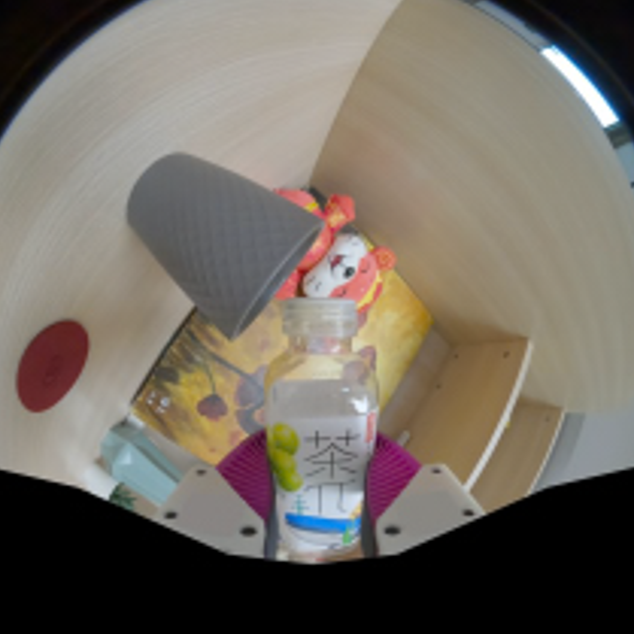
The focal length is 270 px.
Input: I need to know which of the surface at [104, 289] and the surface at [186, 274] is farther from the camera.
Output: The surface at [104, 289] lies farther out.
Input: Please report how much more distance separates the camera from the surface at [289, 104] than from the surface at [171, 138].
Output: by 3 in
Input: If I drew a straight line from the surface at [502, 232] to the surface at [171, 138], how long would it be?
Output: 15 in
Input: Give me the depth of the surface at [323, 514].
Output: 4 in, roughly.
